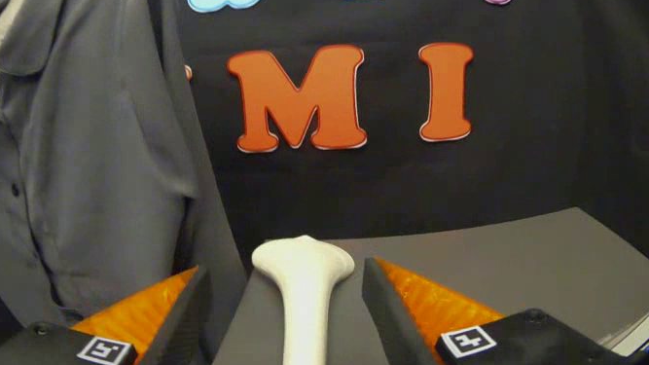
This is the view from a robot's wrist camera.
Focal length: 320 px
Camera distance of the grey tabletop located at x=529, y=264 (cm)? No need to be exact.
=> Looks like 36 cm.
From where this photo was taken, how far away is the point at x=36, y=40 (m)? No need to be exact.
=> The point at x=36, y=40 sits about 0.18 m away.
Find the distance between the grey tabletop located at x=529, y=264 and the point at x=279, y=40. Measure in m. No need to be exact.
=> I get 0.86 m.
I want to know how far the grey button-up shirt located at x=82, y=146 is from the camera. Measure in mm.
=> Close to 234 mm.
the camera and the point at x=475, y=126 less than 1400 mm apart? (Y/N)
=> Y
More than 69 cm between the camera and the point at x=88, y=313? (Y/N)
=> N
